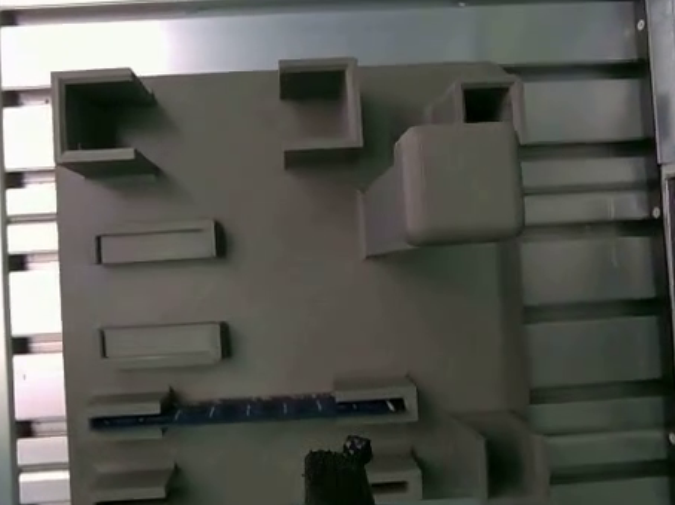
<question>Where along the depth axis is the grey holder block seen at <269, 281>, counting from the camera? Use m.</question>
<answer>0.275</answer>
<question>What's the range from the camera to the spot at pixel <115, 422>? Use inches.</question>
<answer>9.6</answer>
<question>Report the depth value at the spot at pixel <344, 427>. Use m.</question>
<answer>0.277</answer>
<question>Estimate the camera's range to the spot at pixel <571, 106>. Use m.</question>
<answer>0.298</answer>
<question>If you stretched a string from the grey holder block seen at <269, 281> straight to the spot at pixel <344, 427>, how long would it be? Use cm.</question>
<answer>7.6</answer>
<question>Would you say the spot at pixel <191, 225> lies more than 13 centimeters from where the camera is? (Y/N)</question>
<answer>Y.</answer>
